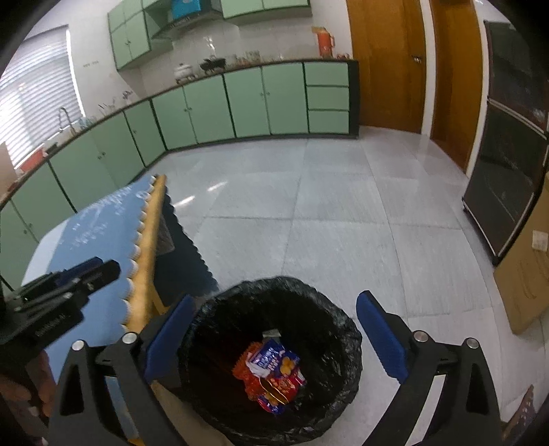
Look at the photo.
Based on this photo, what's the distance between the bin at (x=274, y=357) and the spot at pixel (x=310, y=350)? Measure in inches.
4.3 inches
What is the depth value of the spot at pixel (x=303, y=339)? Measure in inches.
18.0 inches
From the camera, how far is the bench at (x=146, y=254)? Measure in inches.
10.8 inches
Estimate depth: the bin at (x=274, y=357). Measure in inches.
19.0 inches
Tell me the distance between the camera and the spot at pixel (x=428, y=341). Measure in inches.
2.4 inches
Camera distance of the spot at pixel (x=246, y=211)? Measure in inches.
44.4 inches
Verify: the spot at pixel (x=310, y=350) has smaller depth from the camera than the spot at pixel (x=327, y=203). Answer yes or no.
yes
What depth would a depth sensor at the camera report for the spot at pixel (x=328, y=288)? Measure in inches.
29.4 inches
